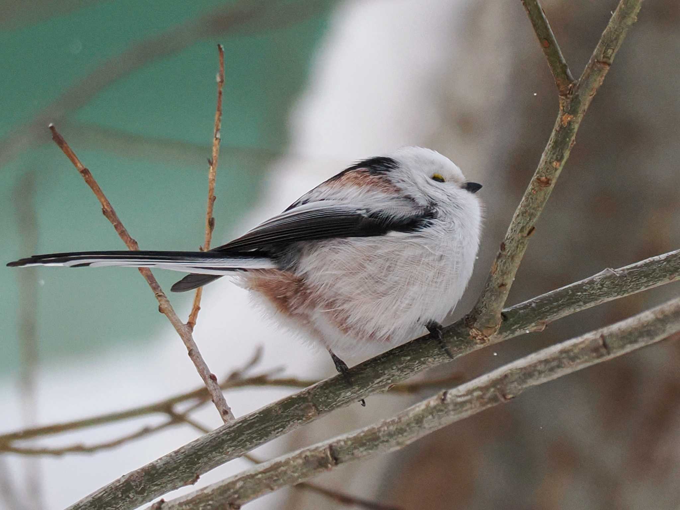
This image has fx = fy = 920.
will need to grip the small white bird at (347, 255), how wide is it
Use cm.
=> 5.6 centimetres
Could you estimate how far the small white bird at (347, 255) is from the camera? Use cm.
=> 24.8 centimetres
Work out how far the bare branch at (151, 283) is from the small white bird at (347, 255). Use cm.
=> 5.5 centimetres
